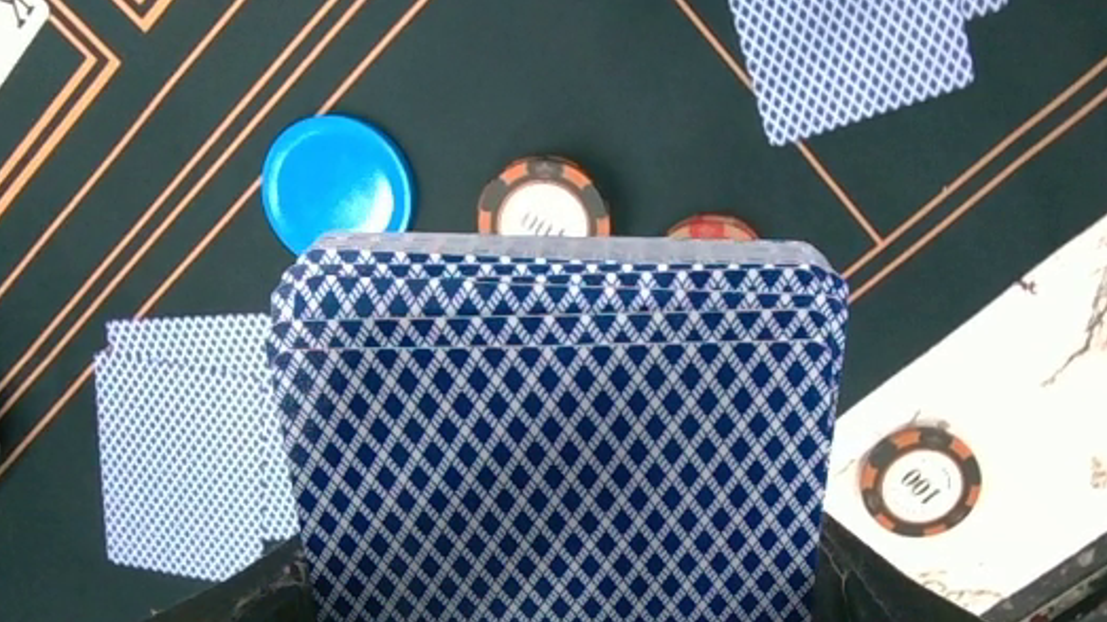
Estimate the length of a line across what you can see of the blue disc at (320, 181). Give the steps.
Physical size ≈ 4.9 cm
Endpoints: (264, 194), (406, 163)
Apparent size = √((406 - 264)² + (194 - 163)²) = 145 px
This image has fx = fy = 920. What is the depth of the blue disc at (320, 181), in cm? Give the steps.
Distance from the camera = focal length · physical size / apparent size = 920 · 4.9 / 145 = 31.1 cm
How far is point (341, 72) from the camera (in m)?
0.288
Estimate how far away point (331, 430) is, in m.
0.106
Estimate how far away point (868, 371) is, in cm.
30.7
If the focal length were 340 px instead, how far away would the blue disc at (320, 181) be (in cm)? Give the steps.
Distance from the camera = focal length · physical size / apparent size = 340 · 4.9 / 145 = 11.5 cm
